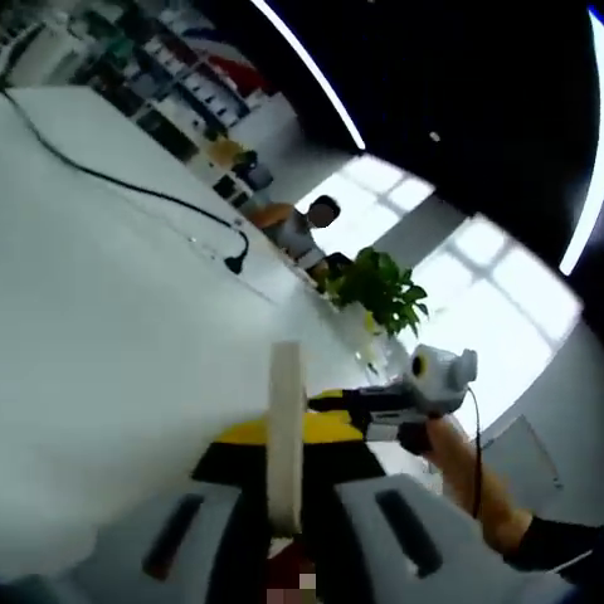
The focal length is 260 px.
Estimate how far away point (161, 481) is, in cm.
10.0
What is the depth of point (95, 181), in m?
0.231
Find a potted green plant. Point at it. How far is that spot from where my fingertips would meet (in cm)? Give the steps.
Where the fingertips would meet: pixel (283, 400), depth ≈ 12.4 cm
Potted green plant: pixel (373, 282), depth ≈ 95.9 cm
Forward = object depth - fingertip depth = 95.9 - 12.4 = 83.5 cm
Right of the fingertips ≈ 32.0 cm
Down from the fingertips ≈ -11.2 cm
Distance = √(forward² + right² + down²) = √(83.5² + 32.0² + (-11.2)²) = 90.1 cm
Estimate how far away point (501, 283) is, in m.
1.989
